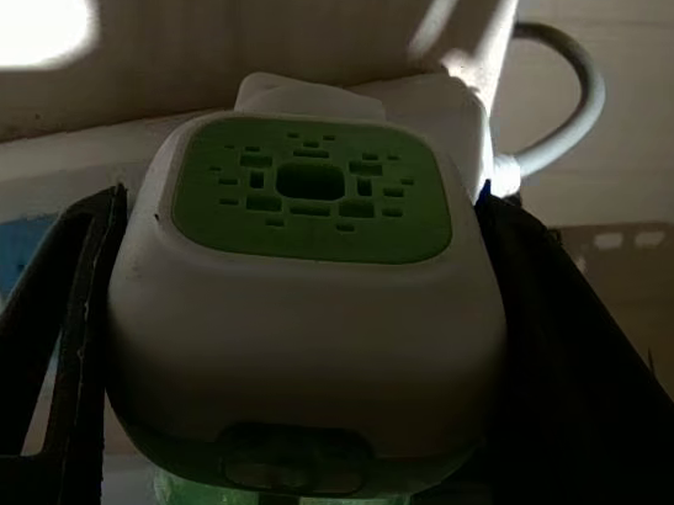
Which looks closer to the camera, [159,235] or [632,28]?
[159,235]

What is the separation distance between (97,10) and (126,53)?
1.2 cm

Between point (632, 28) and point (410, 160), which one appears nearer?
point (410, 160)

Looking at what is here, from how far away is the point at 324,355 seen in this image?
99mm

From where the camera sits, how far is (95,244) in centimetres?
11.4

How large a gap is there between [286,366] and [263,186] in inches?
1.07

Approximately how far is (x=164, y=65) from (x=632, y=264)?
3.838 feet

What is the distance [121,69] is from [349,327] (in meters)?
0.110

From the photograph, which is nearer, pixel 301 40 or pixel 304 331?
pixel 304 331

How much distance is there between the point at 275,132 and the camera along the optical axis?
12.3cm

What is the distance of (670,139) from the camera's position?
3.847ft

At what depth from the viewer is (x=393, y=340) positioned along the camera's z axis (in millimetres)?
100

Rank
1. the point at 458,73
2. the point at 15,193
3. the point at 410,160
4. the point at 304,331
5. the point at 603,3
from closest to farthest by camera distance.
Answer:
the point at 304,331 → the point at 410,160 → the point at 15,193 → the point at 458,73 → the point at 603,3

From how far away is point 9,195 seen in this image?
0.173m

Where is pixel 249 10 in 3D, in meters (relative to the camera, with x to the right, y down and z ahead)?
(-0.021, -0.056, 0.185)

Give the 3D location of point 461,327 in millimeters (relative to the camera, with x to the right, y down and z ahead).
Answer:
(15, 9, 103)

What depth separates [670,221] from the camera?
1236 millimetres

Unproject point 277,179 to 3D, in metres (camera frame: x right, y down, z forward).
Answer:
(-0.009, -0.011, 0.116)

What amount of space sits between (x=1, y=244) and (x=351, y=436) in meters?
0.109

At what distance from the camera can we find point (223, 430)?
103mm

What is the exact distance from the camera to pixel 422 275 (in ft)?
0.343

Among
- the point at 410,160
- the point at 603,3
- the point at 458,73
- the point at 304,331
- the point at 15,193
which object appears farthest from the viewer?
the point at 603,3
